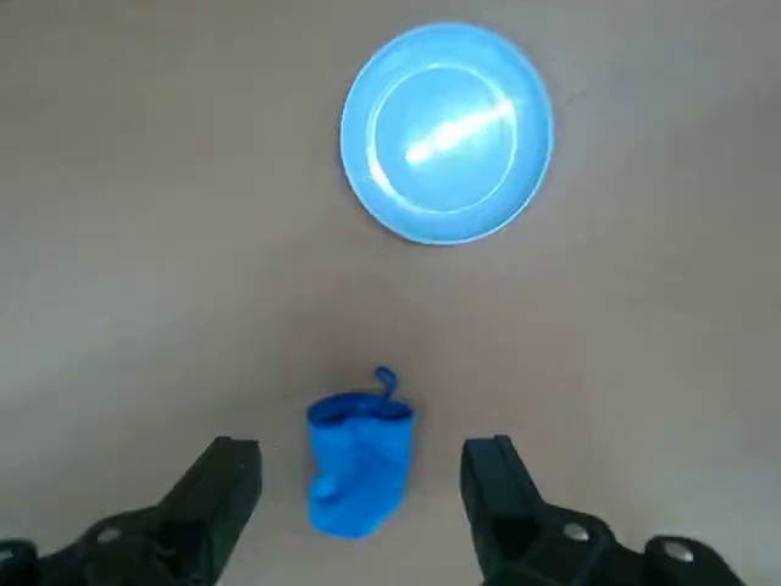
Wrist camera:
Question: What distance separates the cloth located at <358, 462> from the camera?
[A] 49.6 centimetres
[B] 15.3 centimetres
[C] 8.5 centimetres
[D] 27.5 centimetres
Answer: [A]

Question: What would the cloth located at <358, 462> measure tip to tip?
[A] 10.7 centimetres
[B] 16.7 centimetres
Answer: [B]

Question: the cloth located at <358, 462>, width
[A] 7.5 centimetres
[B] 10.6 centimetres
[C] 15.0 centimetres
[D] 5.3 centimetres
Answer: [B]

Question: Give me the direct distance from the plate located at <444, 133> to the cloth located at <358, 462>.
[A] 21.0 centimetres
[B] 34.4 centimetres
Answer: [B]

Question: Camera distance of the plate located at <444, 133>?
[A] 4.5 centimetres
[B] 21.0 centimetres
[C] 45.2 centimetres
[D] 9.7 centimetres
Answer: [C]

